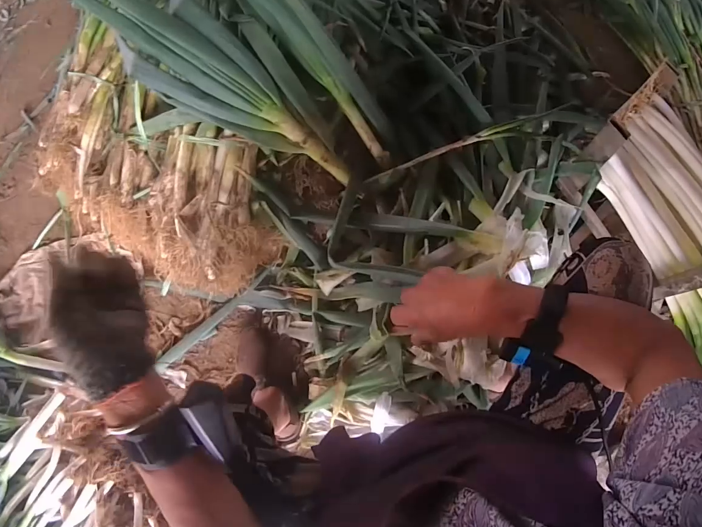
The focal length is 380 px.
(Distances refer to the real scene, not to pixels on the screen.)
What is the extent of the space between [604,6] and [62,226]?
5.831 feet

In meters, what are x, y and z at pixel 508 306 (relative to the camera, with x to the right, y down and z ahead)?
(0.146, 0.040, 0.322)

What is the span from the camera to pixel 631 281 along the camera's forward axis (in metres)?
0.292

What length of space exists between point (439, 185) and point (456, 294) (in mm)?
331

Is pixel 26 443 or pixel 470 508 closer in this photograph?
pixel 470 508

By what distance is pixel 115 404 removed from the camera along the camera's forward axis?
0.720 feet

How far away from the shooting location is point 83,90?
0.566 m

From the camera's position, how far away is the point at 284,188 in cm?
66.3

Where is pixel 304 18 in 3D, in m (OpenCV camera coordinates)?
(-0.059, -0.384, 0.497)

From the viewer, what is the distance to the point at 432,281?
0.397 m

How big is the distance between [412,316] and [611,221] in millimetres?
599

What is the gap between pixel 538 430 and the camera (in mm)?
348

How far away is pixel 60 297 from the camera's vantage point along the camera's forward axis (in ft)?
0.717

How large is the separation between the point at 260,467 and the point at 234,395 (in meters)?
0.143

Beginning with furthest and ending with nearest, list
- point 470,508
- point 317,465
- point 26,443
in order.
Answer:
point 26,443 → point 317,465 → point 470,508

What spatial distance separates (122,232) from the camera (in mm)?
680

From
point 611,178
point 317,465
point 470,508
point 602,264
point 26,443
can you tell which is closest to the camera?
point 470,508

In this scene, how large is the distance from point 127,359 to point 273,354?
524 millimetres

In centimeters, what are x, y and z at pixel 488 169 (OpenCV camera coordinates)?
(26.1, -16.8, 65.2)

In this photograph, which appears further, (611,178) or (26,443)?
(26,443)

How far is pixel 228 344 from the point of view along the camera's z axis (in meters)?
0.749

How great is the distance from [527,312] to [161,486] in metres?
0.342
